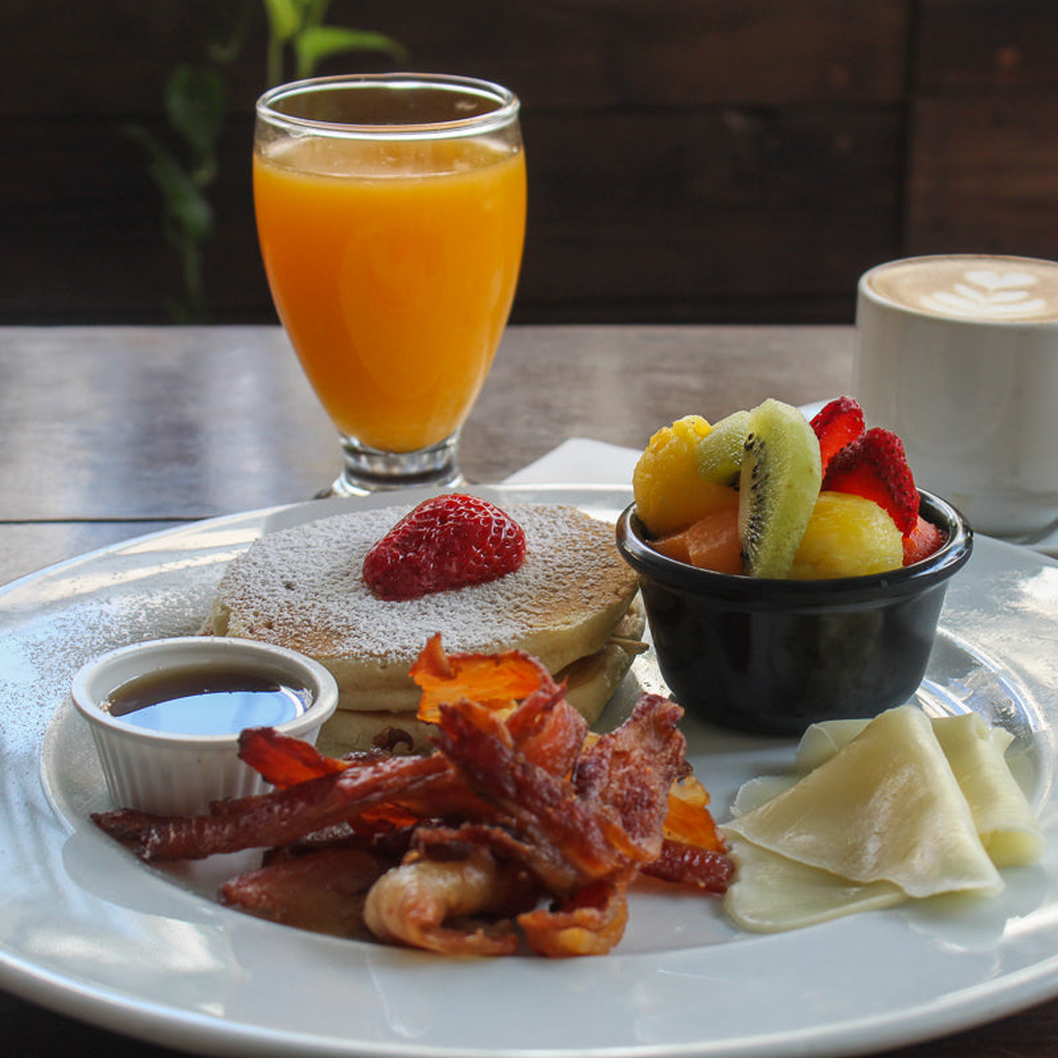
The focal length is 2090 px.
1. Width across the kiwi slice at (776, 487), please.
2.0 cm.
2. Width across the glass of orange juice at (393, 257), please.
8.7 cm.
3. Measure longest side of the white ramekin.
5.9 cm.
